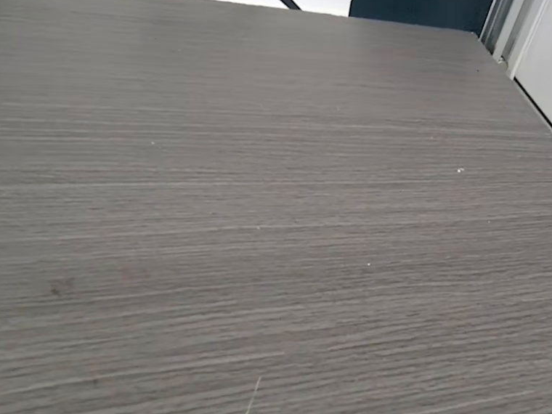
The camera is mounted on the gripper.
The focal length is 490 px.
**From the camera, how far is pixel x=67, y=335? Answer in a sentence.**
It's 188mm away.

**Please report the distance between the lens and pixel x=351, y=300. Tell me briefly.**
211mm, roughly.

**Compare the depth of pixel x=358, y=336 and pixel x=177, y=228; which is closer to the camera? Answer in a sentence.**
Pixel x=358, y=336 sits closer.

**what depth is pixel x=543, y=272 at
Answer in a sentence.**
The depth is 236mm.

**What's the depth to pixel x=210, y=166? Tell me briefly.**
Maybe 267mm.

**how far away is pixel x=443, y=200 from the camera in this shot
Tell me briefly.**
Estimated at 269mm.

